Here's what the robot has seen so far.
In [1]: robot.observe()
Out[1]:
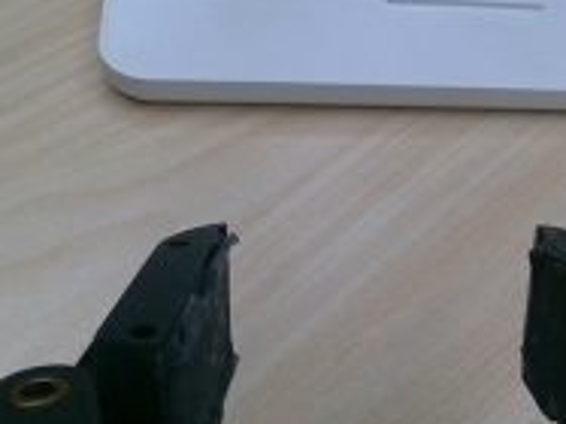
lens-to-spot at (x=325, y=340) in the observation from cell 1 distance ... 15.7 cm
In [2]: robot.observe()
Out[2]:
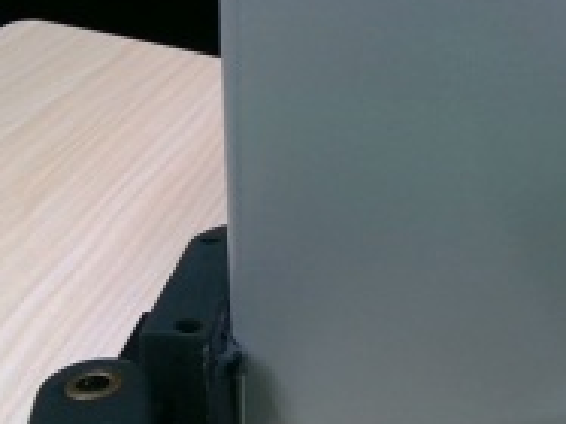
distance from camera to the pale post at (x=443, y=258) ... 6.4 cm
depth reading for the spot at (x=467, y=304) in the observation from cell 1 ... 16.5 cm
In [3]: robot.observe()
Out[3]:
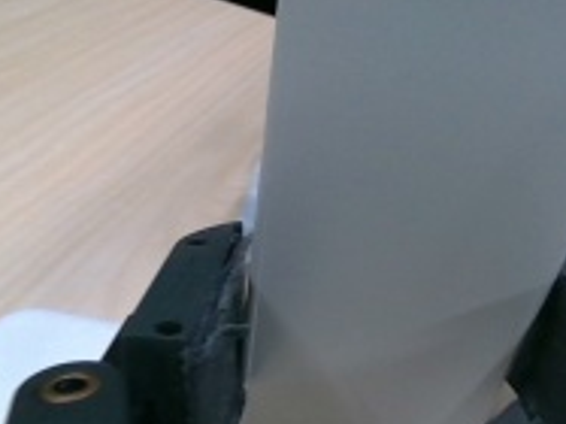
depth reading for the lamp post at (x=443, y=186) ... 7.8 cm
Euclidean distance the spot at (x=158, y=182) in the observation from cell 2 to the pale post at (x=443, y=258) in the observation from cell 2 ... 38.8 cm
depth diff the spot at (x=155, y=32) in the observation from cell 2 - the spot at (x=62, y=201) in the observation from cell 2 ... 97.2 cm
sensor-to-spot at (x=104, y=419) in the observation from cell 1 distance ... 7.2 cm
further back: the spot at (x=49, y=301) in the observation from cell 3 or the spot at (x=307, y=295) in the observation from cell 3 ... the spot at (x=49, y=301) in the observation from cell 3
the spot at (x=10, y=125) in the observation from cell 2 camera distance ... 49.1 cm
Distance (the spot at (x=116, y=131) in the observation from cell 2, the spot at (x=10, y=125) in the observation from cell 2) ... 7.8 cm
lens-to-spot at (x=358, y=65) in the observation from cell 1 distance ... 20.0 cm
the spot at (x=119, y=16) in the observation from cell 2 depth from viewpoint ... 142.7 cm
